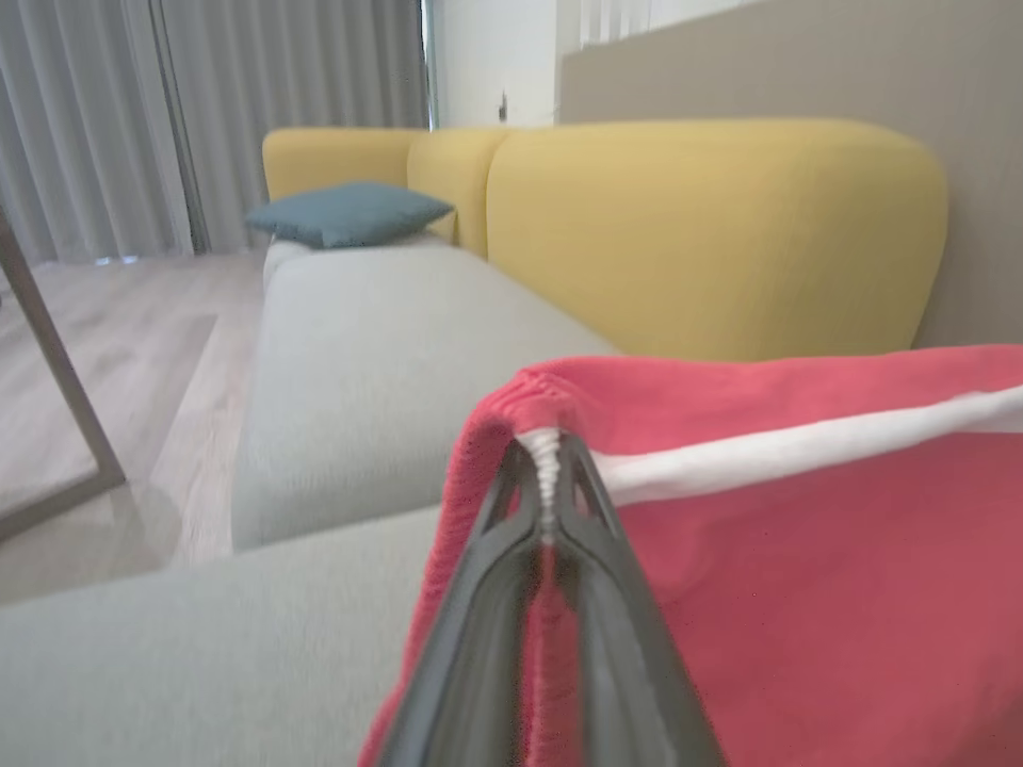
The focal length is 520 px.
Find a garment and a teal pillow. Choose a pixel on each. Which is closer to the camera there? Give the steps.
Garment: pixel (821, 533), depth: about 15.1 cm
Teal pillow: pixel (348, 212), depth: about 152.8 cm
Compare the depths: 15.1 < 152.8
Answer: garment
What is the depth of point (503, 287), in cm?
115.2
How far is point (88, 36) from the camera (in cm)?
254.4
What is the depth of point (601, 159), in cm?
94.4
